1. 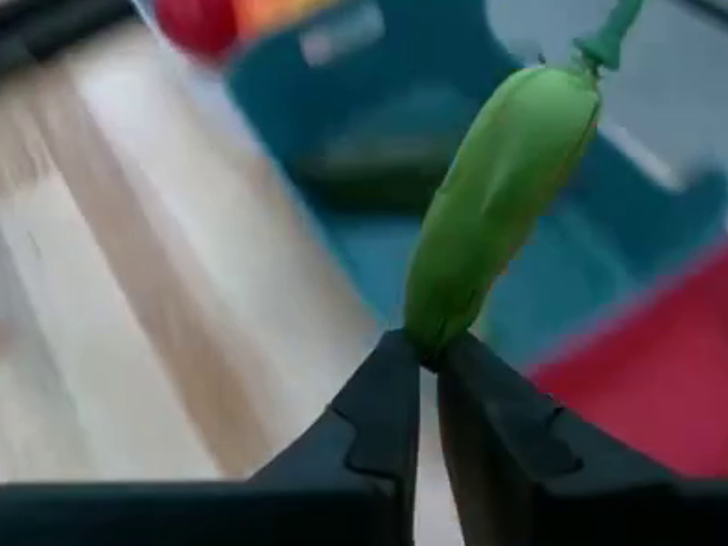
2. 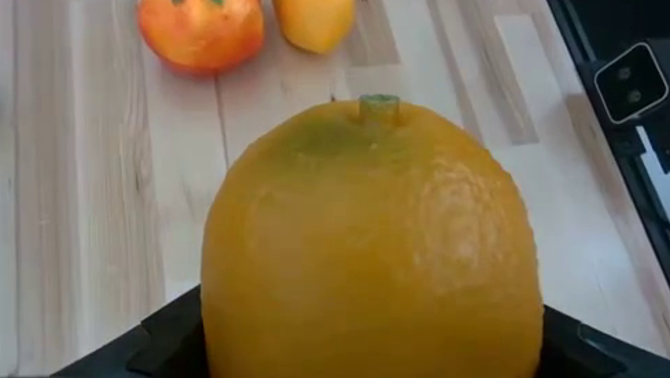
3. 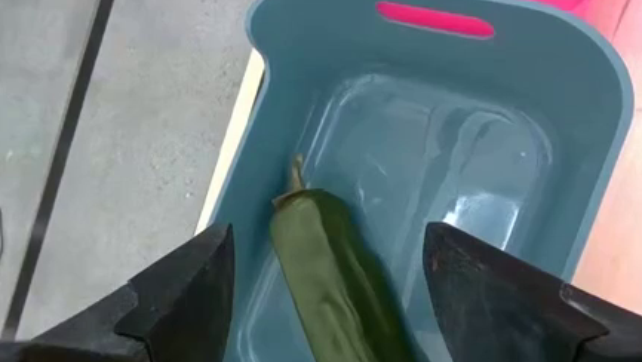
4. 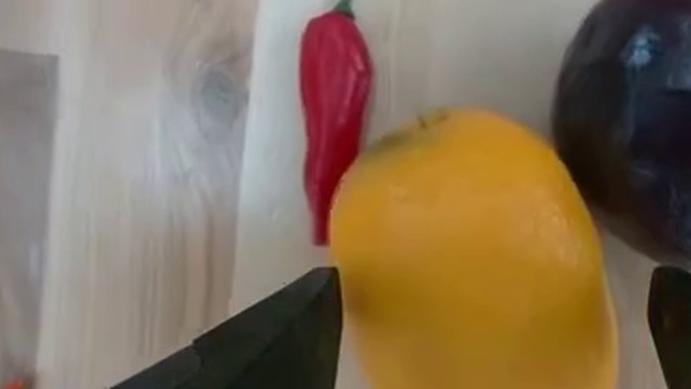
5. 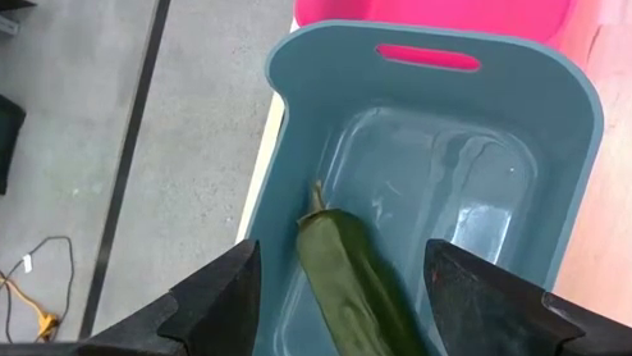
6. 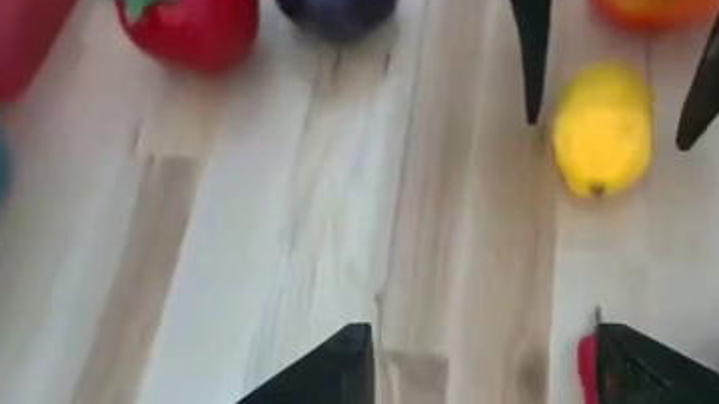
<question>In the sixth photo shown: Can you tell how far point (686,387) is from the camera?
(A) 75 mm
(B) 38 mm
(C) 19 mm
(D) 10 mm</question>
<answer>(A) 75 mm</answer>
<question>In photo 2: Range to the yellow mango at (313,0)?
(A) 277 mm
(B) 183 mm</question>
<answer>(A) 277 mm</answer>
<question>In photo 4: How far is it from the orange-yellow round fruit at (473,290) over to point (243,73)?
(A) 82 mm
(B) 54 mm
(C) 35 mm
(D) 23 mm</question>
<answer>(A) 82 mm</answer>
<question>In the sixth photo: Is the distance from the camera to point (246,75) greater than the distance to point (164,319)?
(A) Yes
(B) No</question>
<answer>(A) Yes</answer>
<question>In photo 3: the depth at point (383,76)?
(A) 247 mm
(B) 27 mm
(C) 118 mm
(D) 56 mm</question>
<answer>(A) 247 mm</answer>
